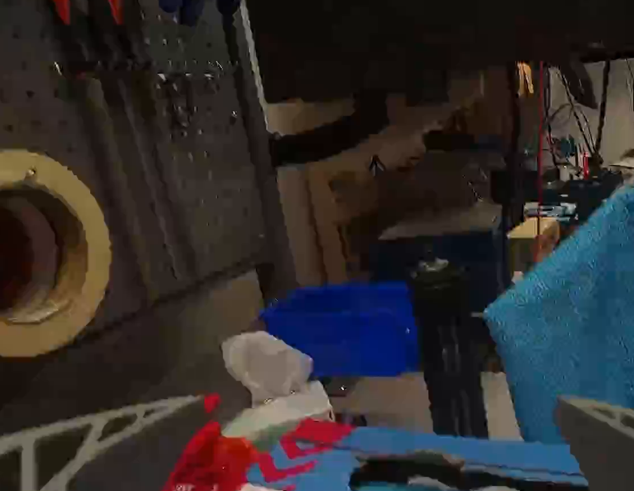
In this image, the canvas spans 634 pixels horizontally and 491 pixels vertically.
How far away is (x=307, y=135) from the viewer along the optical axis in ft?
2.312

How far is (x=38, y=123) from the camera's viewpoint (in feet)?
1.497

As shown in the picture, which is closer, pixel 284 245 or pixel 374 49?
pixel 374 49

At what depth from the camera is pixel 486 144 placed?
1685mm

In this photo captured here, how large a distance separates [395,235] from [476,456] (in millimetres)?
709

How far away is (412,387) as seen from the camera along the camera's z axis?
0.726m

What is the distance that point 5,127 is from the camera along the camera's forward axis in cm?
43.0

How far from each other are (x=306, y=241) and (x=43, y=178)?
28.25 inches

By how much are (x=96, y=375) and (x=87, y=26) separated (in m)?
0.304

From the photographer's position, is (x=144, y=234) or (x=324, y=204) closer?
(x=144, y=234)

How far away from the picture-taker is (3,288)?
14.45 inches

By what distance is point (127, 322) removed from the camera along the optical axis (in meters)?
0.525

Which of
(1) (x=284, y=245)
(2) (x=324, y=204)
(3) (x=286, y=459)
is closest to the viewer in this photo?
(3) (x=286, y=459)

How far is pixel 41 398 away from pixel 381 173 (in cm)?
88.7

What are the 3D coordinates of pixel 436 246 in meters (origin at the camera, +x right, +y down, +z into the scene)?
(0.197, 0.003, 0.911)

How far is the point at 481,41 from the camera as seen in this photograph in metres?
0.479

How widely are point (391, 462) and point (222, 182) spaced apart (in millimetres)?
455

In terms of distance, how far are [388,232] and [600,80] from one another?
4.801 ft

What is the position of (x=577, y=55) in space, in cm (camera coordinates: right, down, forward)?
(23.3, -17.3, 47.1)

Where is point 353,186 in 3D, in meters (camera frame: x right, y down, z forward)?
(0.071, -0.117, 1.105)

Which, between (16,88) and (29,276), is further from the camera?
(16,88)

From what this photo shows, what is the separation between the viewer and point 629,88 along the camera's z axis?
191.5 centimetres

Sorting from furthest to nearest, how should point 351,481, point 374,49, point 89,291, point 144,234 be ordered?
1. point 144,234
2. point 374,49
3. point 89,291
4. point 351,481
